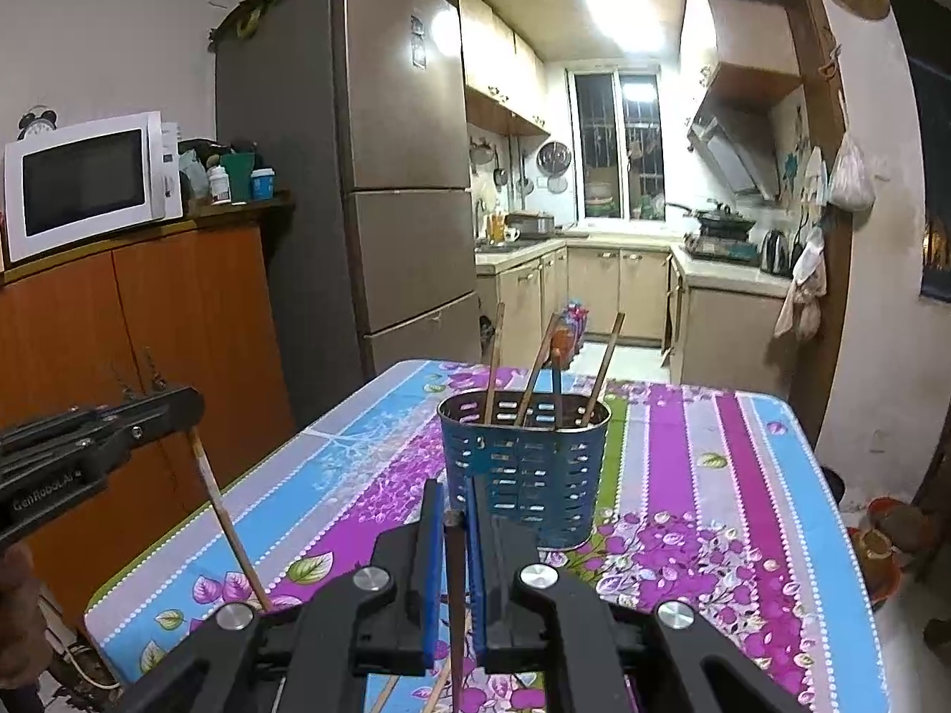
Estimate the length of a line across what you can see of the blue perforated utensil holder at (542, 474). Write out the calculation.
Actual span ≈ 14.2 cm
Edges: (445, 463), (600, 474)
Apparent span = √((600 − 445)² + (474 − 463)²) = 155 px
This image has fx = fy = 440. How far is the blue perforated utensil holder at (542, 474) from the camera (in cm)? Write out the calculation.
Depth = focal length × actual span ÷ apparent span = 440 × 14.2 ÷ 155 = 40.3 cm
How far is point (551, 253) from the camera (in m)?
2.678
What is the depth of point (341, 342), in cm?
111.2
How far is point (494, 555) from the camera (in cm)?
8.4
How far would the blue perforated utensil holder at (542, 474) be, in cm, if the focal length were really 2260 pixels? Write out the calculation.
Depth = focal length × actual span ÷ apparent span = 2260 × 14.2 ÷ 155 = 207.0 cm
